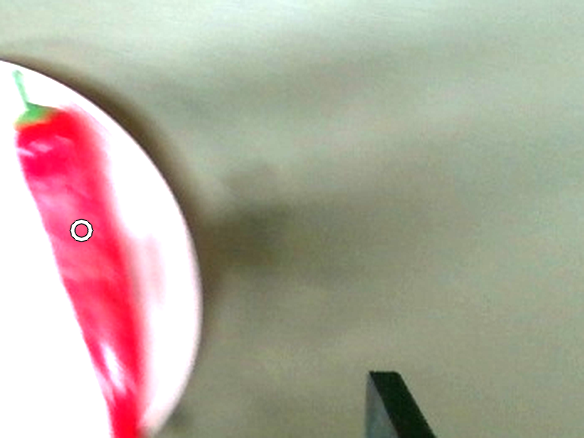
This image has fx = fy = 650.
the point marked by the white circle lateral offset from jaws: Left 4.5 cm
